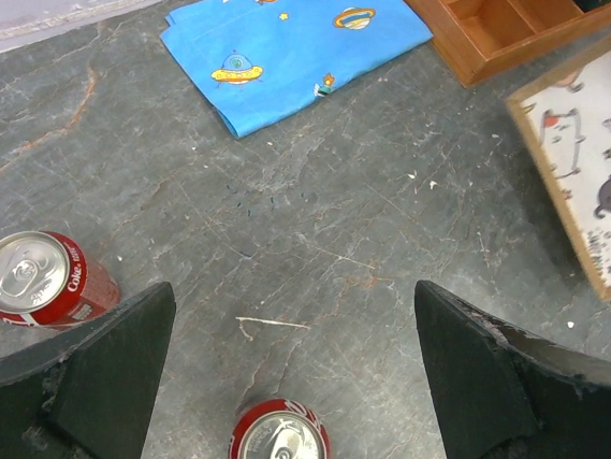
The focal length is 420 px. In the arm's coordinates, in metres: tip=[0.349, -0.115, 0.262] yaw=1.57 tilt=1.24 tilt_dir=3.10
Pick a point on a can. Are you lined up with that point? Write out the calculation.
Can: pixel (38, 281)
Going straight down, the gripper lands at: (265, 352)
Error right in the image ~ -0.149 m
Error up in the image ~ 0.033 m
Image right, in the arm's axes = (cos(yaw), sin(yaw)) = (cos(1.57), sin(1.57)) = (0.001, 1.000)
Image up, in the arm's axes = (-sin(yaw), cos(yaw)) = (-1.000, 0.001)
Move = error right * image right + error up * image up = -0.149 * (0.001, 1.000) + 0.033 * (-1.000, 0.001) = (-0.033, -0.149) m
New position = tip + move = (0.349, -0.115) + (-0.033, -0.149) = (0.316, -0.264) m
Distance to move = sqrt((-0.033)**2 + (-0.149)**2) = 0.153 m
Lined up (within 0.02 m)? 0.153 >= 0.02, so no
